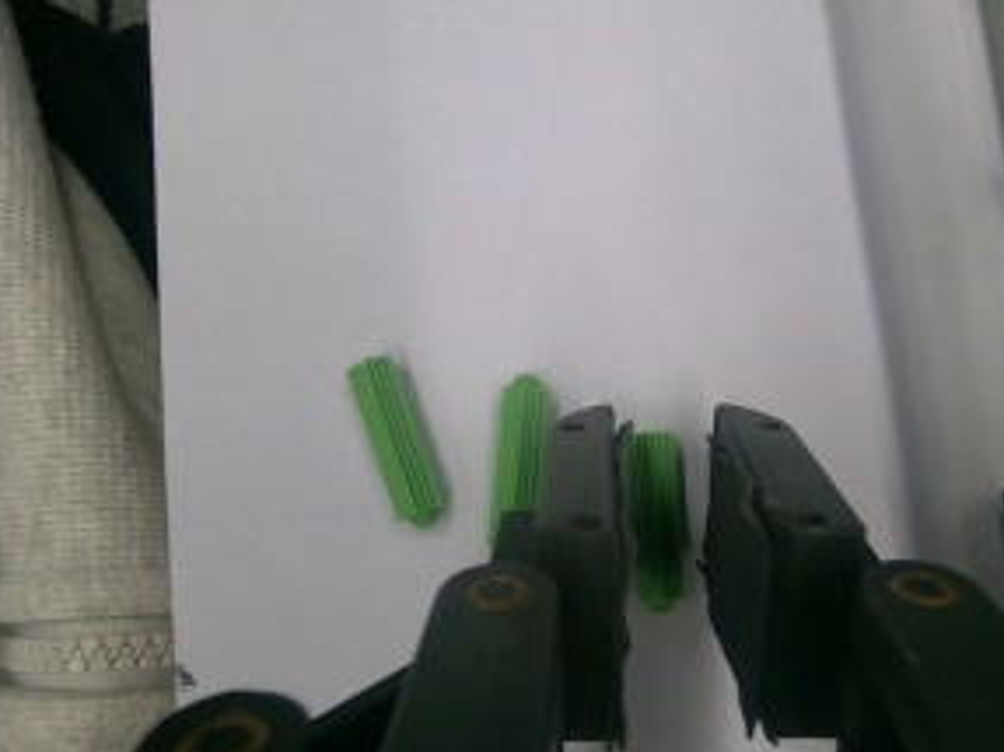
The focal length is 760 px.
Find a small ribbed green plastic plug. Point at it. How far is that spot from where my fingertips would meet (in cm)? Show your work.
Where the fingertips would meet: pixel (657, 463), depth: about 11.2 cm
Small ribbed green plastic plug: pixel (390, 417), depth: about 11.1 cm
Ahead = object depth - fingertip depth = 11.1 - 11.2 = -0.1 cm
Right of the fingertips: about -3.9 cm
Down from the fingertips: about -0.7 cm
Distance = sqrt(ahead^2 + right^2 + down^2) = sqrt((-0.1)^2 + (-3.9)^2 + (-0.7)^2) = 4.0 cm
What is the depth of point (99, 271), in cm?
17.2
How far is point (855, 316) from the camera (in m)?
0.115
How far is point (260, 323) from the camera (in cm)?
11.8
